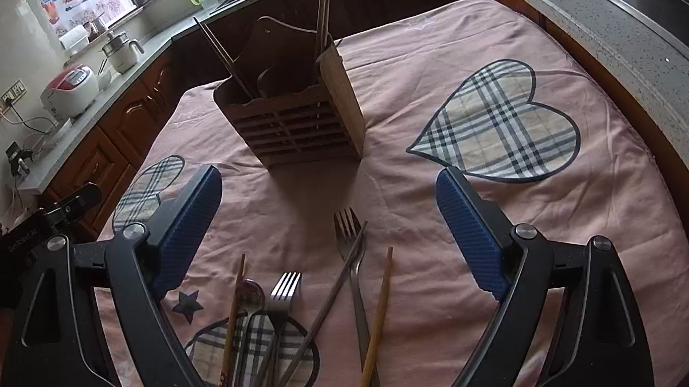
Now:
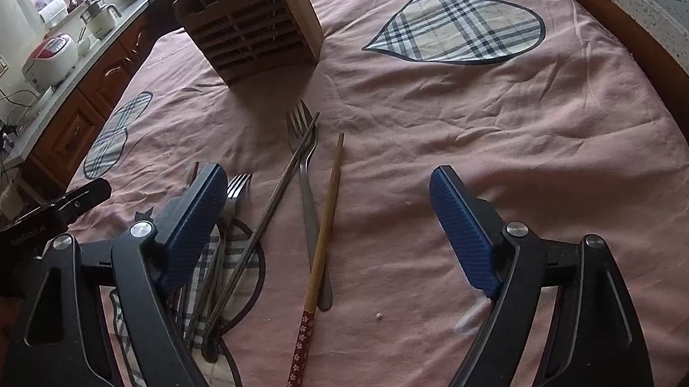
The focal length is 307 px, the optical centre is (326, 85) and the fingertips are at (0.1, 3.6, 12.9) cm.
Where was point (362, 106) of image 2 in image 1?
[408, 217]
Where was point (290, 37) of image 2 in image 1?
[336, 137]
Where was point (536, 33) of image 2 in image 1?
[572, 145]
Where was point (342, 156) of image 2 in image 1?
[390, 269]
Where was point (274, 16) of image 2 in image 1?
[320, 116]
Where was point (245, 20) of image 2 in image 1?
[291, 118]
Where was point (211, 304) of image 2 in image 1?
out of view
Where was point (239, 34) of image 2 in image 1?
[284, 129]
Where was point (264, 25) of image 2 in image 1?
[311, 125]
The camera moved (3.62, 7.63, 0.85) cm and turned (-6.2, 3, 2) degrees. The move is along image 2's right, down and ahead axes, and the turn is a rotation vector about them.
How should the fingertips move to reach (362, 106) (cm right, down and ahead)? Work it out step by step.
Same point in image 1: (408, 217)
Lens distortion: too large to triangulate
Depth ≈ 27.7 cm
Right of the camera = (x - centre x) · depth / focal length = (362 - 326) · 27.7 / 307 = 3.2 cm
Down from the camera = (y - centre y) · depth / focal length = (106 - 85) · 27.7 / 307 = 1.9 cm
Offset = (right, down, depth) - fingertips = (3.2, 1.9, 27.7) - (0.1, 3.6, 12.9) = (3.1, -1.7, 14.8) cm
Between the fingers? no
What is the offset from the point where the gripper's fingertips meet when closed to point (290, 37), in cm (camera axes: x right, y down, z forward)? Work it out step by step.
Same point in image 1: (336, 137)
Lens distortion: small
With the camera's turn undone = (336, 137) rotated by (6.2, -3, -2) degrees = (321, 103)
Parallax in y = 103 - 37 = 66 px
Pixels from centre = 103 - 85 = 18 px
Depth = (focal length · move down - pixels from centre · move ahead) / parallax = (307 · 7.63 - 18 · 0.85) / 66 = (2342.41 - 15.3) / 66 = 2327.11 / 66 = 35.3 cm
Right of the camera ≈ -4.3 cm
Down from the camera ≈ -5.6 cm
Offset = (right, down, depth) - fingertips = (-4.3, -5.6, 35.3) - (0.1, 3.6, 12.9) = (-4.4, -9.2, 22.4) cm
Between the fingers? no
